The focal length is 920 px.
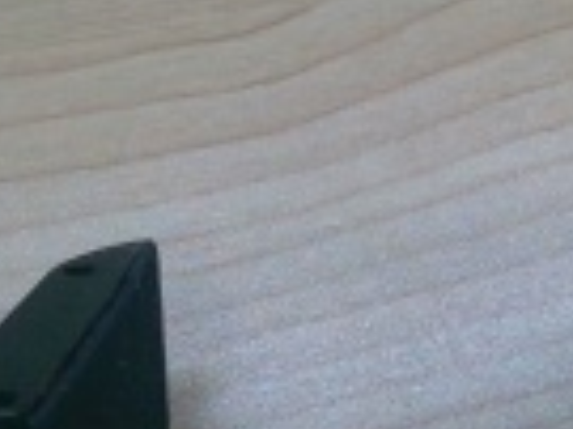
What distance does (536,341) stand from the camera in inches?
4.35

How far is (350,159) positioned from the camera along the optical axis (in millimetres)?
127

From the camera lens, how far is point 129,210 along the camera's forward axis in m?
0.124

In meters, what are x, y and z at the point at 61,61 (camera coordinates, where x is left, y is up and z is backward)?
(0.032, 0.022, -0.138)

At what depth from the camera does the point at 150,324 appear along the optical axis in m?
0.089

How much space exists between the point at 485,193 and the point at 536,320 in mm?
20

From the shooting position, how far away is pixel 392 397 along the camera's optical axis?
0.354 ft

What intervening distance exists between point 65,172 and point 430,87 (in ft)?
0.171

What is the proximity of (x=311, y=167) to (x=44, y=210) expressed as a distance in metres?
0.036

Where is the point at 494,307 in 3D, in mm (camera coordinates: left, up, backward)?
(-26, -12, -113)

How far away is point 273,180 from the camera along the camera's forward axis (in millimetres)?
125

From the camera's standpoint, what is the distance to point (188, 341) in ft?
0.371

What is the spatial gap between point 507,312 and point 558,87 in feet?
0.124

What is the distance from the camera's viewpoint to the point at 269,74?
0.443ft

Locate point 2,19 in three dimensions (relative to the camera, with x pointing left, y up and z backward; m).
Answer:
(0.042, 0.029, -0.143)

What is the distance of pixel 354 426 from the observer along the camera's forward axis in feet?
0.348

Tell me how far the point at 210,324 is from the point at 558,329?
4.3 cm
